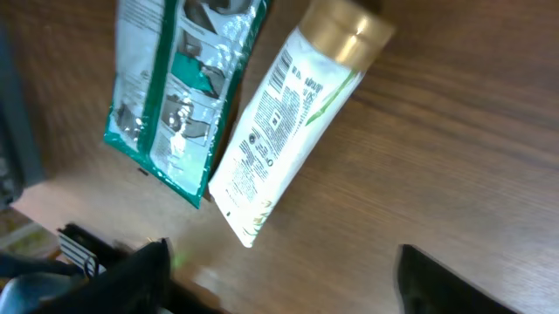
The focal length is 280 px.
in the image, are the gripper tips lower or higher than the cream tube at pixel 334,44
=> lower
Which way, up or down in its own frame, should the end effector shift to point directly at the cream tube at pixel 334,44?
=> up
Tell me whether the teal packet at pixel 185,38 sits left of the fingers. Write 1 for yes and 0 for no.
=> 1
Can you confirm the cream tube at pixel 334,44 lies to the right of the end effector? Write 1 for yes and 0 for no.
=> 1
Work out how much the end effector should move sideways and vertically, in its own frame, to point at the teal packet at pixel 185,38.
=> left by 7.1 cm, then up by 6.3 cm
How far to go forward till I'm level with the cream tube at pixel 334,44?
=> 8.7 cm
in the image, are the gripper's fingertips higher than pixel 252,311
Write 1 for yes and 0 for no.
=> 1
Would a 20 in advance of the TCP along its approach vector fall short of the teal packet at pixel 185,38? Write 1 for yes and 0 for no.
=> 0
